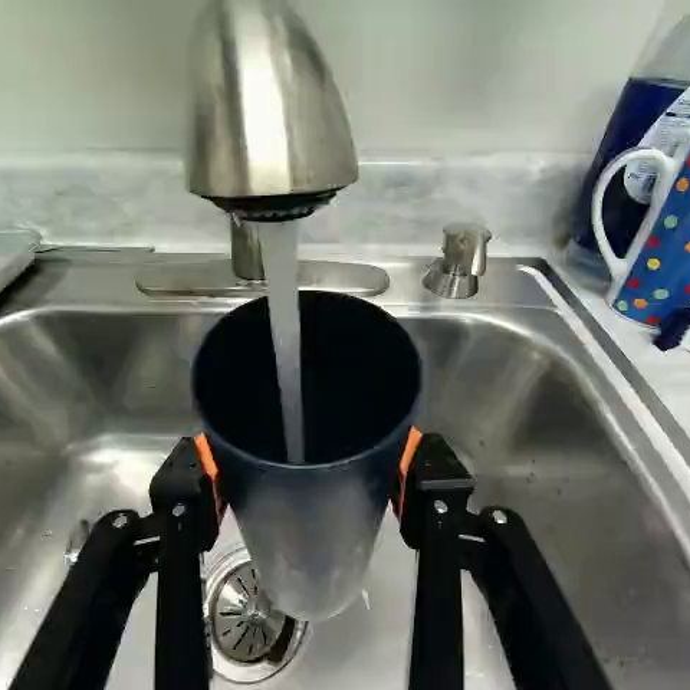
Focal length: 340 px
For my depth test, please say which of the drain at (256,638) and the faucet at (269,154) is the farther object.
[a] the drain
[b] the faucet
[a]
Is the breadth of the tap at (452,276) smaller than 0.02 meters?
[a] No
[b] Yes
[a]
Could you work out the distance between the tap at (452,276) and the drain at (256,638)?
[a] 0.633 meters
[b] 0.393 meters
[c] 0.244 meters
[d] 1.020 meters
[b]
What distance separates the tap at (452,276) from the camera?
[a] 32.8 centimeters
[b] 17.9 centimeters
[a]
